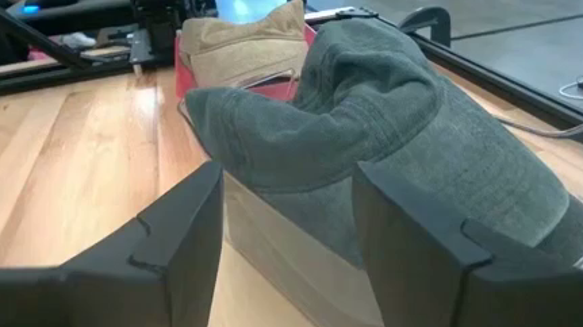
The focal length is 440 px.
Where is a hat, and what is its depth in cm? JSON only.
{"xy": [231, 53], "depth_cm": 49.6}
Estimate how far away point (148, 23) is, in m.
0.714
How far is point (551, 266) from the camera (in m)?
0.060
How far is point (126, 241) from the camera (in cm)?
6.5
